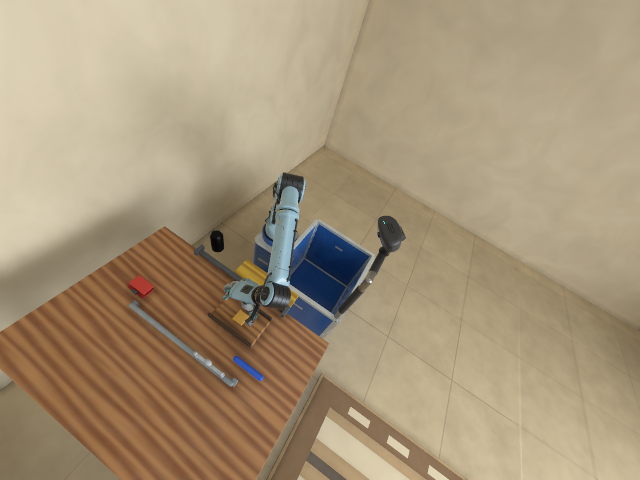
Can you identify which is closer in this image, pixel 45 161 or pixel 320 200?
pixel 45 161

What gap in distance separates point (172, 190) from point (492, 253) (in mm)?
3508

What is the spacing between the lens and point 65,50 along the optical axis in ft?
2.702

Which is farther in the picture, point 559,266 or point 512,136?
point 559,266

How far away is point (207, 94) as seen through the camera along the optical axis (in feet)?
4.578

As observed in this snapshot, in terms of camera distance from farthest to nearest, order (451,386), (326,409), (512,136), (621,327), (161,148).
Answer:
(621,327) → (512,136) → (451,386) → (326,409) → (161,148)

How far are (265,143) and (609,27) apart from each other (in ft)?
8.881

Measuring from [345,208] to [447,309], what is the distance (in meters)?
1.489

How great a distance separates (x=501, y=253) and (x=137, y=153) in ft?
12.519

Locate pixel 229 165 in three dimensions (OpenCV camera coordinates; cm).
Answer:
(-70.9, -58.3, 193.2)

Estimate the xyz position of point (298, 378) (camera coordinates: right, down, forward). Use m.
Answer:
(-0.088, 0.564, 1.005)

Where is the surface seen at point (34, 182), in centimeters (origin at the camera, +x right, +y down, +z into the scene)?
(-109.8, -22.1, 94.9)

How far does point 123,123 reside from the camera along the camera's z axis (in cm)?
110.3

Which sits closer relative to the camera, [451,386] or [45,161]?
[45,161]

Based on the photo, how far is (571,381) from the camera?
2.297 metres

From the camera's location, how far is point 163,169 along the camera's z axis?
1.424 m

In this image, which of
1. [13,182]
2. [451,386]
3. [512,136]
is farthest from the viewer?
[512,136]

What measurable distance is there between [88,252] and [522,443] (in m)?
3.166

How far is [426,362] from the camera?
2.035 meters

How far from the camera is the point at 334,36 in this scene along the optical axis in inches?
86.24

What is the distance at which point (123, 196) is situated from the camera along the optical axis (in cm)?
130.3

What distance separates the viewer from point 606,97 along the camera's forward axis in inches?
78.63

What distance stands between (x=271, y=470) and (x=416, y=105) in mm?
3331
